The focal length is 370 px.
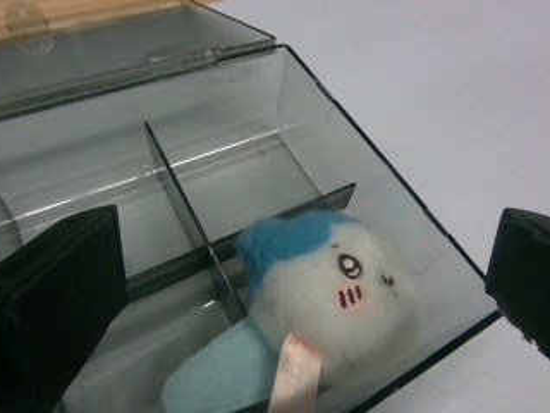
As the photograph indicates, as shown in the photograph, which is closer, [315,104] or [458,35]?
[315,104]

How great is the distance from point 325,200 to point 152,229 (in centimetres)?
6.9

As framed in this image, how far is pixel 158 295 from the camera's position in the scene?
0.133 metres

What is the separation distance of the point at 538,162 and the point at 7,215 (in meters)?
0.248

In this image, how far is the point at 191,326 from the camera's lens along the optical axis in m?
0.129

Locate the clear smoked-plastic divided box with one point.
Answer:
(385, 172)

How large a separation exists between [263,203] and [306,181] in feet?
0.078

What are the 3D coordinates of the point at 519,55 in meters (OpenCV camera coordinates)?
(0.166, -0.102, 0.253)

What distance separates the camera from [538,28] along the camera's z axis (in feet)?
0.905

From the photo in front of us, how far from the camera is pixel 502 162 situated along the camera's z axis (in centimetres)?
19.6

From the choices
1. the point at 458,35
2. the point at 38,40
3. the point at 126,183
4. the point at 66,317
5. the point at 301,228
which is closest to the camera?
the point at 66,317

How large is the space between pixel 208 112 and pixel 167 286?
7.7cm

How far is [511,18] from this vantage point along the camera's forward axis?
279 millimetres

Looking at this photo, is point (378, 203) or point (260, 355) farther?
point (378, 203)

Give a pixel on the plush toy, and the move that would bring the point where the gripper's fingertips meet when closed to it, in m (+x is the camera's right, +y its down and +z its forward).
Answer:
(327, 291), offset (0.006, 0.015, -0.017)

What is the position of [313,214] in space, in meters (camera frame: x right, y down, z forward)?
(0.012, 0.002, 0.120)

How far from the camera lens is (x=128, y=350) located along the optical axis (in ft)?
0.402

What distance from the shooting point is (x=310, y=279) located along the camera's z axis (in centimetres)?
9.8

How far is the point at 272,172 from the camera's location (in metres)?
0.170
